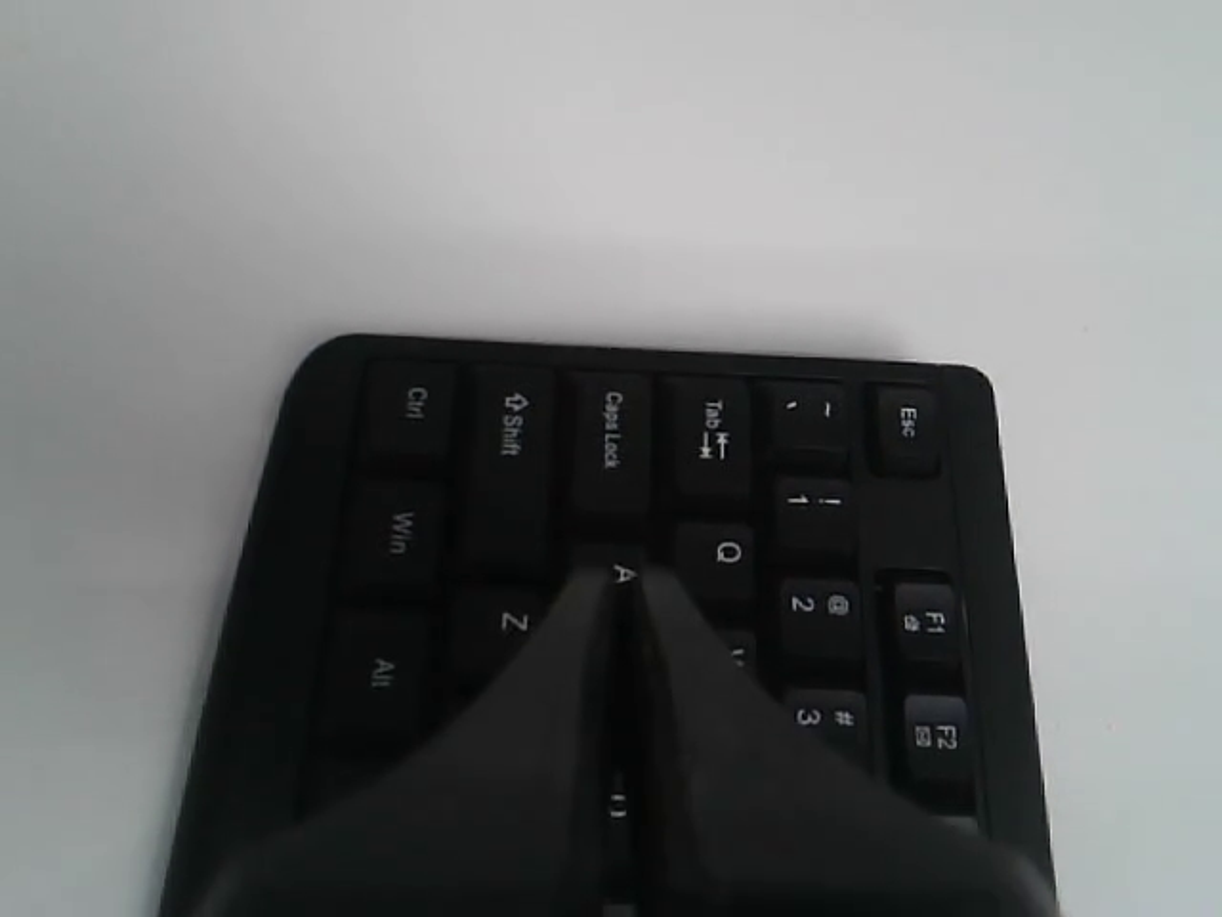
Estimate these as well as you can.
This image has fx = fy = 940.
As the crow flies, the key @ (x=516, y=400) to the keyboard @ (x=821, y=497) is 0.060 m.
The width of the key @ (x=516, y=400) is 0.014 m.
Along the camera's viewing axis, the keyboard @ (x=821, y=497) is 0.174 m out.
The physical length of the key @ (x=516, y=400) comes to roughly 0.039 m.
